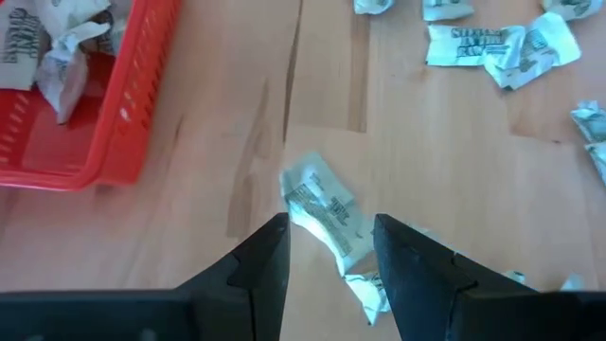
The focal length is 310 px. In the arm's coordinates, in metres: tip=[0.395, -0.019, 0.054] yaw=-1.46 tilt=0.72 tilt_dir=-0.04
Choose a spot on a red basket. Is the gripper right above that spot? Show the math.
Red basket: at (60, 157)
Spot straight below the gripper: (315, 244)
Error right in the image ~ -0.124 m
Error up in the image ~ 0.038 m
Image right, in the arm's axes = (cos(yaw), sin(yaw)) = (cos(-1.46), sin(-1.46)) = (0.111, -0.994)
Image up, in the arm's axes = (-sin(yaw), cos(yaw)) = (0.994, 0.111)
Move = error right * image right + error up * image up = -0.124 * (0.111, -0.994) + 0.038 * (0.994, 0.111) = (0.024, 0.127) m
Target = tip + move = (0.395, -0.019) + (0.024, 0.127) = (0.419, 0.108) m
Distance to move = sqrt(0.024**2 + 0.127**2) = 0.129 m
Lined up (within 0.02 m)? 0.129 >= 0.02, so no
